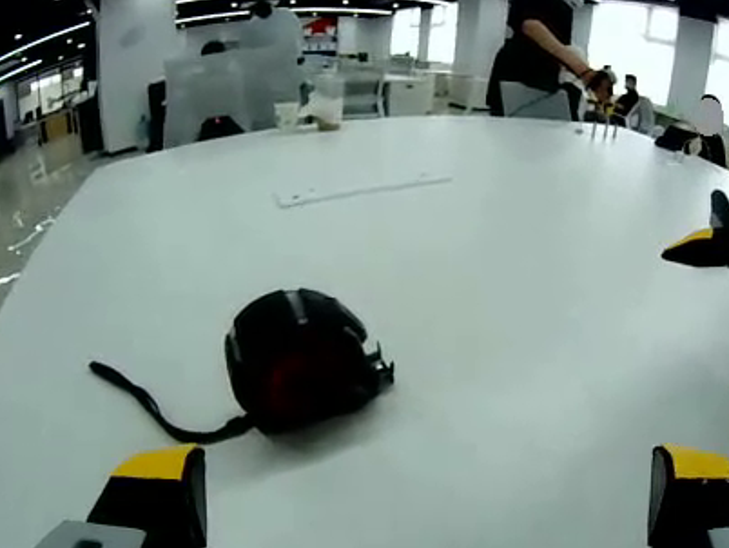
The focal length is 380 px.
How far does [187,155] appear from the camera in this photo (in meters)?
0.86

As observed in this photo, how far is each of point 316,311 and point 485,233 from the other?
1.069 feet

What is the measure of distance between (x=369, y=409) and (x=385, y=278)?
0.16m

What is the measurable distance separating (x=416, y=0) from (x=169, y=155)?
674.9 centimetres

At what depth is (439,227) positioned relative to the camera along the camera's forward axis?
485mm

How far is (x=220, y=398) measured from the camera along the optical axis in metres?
0.26

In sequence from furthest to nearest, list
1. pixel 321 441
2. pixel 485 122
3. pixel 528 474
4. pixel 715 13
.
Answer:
1. pixel 715 13
2. pixel 485 122
3. pixel 321 441
4. pixel 528 474

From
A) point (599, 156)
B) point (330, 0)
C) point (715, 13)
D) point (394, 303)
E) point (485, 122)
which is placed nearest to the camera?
point (394, 303)

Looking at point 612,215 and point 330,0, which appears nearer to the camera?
point 612,215

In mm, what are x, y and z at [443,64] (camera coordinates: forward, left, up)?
(5824, -1217, 3634)

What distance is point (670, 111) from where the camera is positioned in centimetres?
386.1

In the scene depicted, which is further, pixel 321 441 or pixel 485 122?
pixel 485 122

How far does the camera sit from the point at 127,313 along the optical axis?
1.128 feet

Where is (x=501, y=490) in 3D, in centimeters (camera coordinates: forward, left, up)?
(19.1, -7.6, -13.0)

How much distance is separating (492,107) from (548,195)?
107.3cm

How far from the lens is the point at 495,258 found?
0.42 meters

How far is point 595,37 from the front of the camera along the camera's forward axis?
15.218ft

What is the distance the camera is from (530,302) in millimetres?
346

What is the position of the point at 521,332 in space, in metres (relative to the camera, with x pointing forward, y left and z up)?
(0.309, -0.134, -0.052)

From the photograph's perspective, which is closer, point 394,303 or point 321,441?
point 321,441

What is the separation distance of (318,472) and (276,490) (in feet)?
0.10

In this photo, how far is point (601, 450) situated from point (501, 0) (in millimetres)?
7209

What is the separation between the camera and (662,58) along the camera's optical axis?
369.6cm
